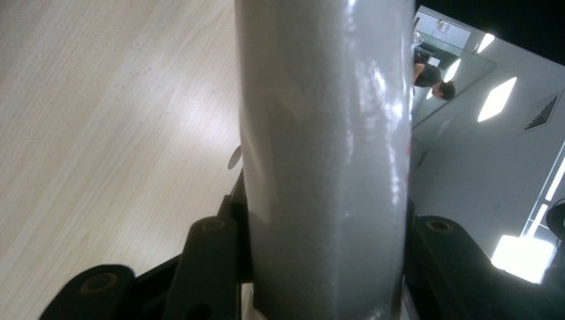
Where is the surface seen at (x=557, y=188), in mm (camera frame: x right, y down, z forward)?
(1622, 169, 1694)

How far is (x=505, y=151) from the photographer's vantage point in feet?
6.645

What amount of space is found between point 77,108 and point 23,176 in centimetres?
5.0

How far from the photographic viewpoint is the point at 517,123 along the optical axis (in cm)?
201.7

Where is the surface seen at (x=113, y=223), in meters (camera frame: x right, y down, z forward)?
(-0.160, 0.061, 0.275)

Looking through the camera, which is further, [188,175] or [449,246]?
[188,175]

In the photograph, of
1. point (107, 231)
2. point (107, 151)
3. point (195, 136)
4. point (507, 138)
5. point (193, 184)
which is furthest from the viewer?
point (507, 138)

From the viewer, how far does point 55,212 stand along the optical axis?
20.4 centimetres

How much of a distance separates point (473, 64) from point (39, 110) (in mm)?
3207

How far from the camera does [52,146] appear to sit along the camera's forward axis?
0.178 meters

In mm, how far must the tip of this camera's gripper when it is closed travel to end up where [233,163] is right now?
440

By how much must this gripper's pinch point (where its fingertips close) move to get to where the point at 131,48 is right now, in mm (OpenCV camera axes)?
(-113, -83, 86)

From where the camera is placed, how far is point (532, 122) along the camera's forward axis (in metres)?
1.919

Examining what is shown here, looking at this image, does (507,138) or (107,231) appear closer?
(107,231)

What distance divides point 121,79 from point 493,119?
8.813ft

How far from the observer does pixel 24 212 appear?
18.2 centimetres

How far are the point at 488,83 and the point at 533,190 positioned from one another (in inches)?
42.28

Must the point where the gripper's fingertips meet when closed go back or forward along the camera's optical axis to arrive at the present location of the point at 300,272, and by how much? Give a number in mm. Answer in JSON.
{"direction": "back", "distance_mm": 49}

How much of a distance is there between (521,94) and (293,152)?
269.9 cm

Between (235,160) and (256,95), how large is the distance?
1.610 ft

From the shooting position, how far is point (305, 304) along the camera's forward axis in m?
0.064

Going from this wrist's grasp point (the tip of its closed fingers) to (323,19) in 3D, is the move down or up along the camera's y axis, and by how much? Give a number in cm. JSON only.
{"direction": "up", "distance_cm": 3.2}

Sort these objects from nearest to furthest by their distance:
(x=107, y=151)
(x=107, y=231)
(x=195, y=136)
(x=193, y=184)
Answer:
(x=107, y=151) < (x=107, y=231) < (x=195, y=136) < (x=193, y=184)

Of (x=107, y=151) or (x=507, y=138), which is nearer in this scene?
(x=107, y=151)

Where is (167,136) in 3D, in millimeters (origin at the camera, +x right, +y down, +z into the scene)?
(-115, -23, 291)

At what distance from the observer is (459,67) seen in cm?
269.8

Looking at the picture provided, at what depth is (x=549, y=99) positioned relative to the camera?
6.177 feet
